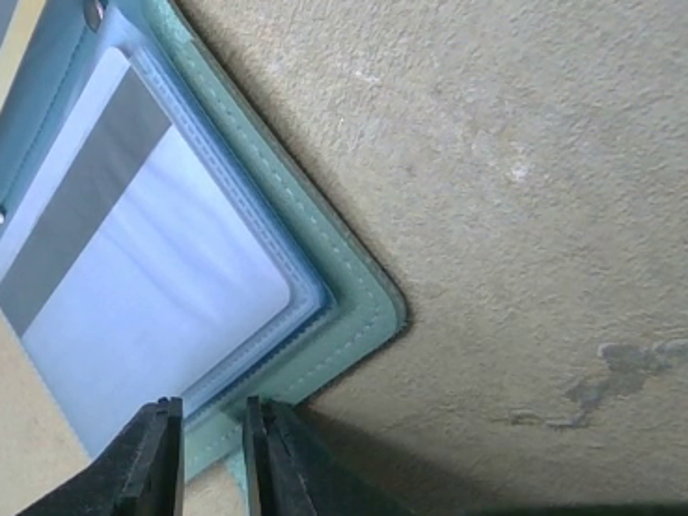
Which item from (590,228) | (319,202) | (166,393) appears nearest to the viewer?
(590,228)

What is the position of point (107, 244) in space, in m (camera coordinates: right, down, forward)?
(-0.047, -0.003, 0.154)

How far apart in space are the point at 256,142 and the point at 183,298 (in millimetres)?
35

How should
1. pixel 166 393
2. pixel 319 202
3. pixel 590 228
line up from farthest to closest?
pixel 166 393
pixel 319 202
pixel 590 228

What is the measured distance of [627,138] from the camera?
100 millimetres

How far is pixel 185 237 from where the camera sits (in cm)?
13.9

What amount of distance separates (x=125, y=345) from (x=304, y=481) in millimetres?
70

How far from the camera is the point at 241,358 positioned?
14.0cm

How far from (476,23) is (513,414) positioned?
5.6 centimetres

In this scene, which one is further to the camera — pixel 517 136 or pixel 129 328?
pixel 129 328

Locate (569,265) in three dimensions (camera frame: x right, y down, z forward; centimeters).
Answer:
(2.8, 0.1, 11.0)

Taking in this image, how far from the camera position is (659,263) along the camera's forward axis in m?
0.103

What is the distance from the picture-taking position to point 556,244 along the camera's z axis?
11.0 centimetres

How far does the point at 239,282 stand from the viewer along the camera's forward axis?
13.5 centimetres

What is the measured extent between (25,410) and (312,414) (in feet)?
0.384

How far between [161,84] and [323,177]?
31 millimetres

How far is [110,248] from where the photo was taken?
0.154 m

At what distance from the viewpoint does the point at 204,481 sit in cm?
17.7

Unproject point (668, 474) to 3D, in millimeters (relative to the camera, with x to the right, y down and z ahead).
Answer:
(41, 28, 111)

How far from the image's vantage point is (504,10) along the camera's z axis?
104 millimetres

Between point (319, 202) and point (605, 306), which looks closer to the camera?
point (605, 306)

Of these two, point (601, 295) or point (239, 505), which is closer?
point (601, 295)
